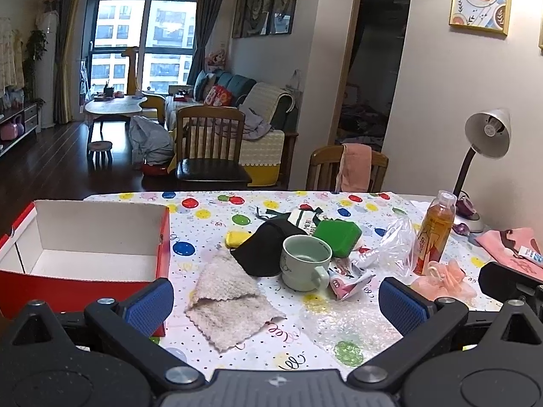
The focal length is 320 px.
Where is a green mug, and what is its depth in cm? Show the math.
Pixel: (309, 273)
Opposite edges: (280, 260), (328, 266)
Span in the image = √((328 − 280)² + (266 − 260)²) = 48 px
Physical span ≈ 8.0 cm
Depth = focal length × physical span ÷ span in the image = 320 × 8.0 ÷ 48 = 53.3 cm
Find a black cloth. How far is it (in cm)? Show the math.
Pixel: (257, 255)
Opposite edges: (245, 271), (296, 226)
Span in the image = √((296 − 245)² + (271 − 226)²) = 68 px
Physical span ≈ 12.5 cm
Depth = focal length × physical span ÷ span in the image = 320 × 12.5 ÷ 68 = 58.8 cm
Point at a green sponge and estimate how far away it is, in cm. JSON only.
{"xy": [340, 234], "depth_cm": 59.2}
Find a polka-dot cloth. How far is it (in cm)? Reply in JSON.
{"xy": [202, 218], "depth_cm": 72.4}
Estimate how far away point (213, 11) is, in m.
4.135
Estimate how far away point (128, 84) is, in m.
4.145
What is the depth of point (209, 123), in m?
2.050
